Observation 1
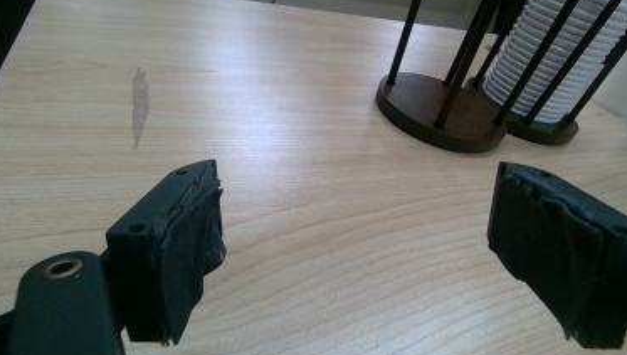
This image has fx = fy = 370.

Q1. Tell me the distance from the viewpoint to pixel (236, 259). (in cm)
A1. 15.3

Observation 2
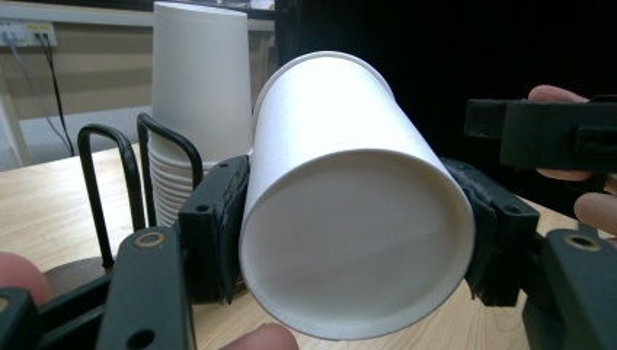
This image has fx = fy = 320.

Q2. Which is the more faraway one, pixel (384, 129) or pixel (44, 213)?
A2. pixel (44, 213)

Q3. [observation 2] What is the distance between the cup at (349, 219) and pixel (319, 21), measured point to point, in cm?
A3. 136.7

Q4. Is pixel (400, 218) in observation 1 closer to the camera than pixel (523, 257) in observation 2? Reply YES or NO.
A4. NO

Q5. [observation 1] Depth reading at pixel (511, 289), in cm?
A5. 17.3

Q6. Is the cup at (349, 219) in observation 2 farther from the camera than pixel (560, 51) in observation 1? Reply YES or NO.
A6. NO

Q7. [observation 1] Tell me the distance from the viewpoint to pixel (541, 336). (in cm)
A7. 15.6

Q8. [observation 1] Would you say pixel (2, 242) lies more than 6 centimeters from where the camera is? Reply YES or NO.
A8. YES

